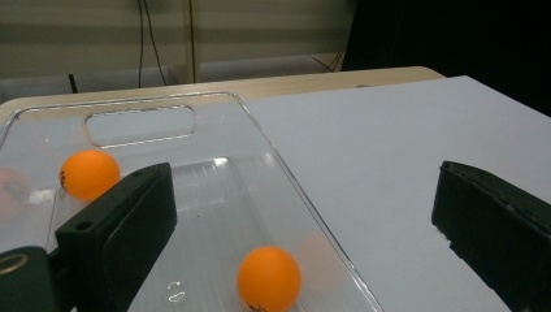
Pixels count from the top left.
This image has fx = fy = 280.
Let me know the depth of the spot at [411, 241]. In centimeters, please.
About 24.9 centimeters
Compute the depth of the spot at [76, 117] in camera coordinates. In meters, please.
About 0.209 meters
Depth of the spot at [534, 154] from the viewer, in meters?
About 0.391 meters
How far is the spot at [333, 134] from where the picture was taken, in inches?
About 14.1 inches
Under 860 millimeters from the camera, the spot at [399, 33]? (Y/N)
N
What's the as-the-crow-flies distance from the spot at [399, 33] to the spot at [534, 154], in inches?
About 42.5 inches
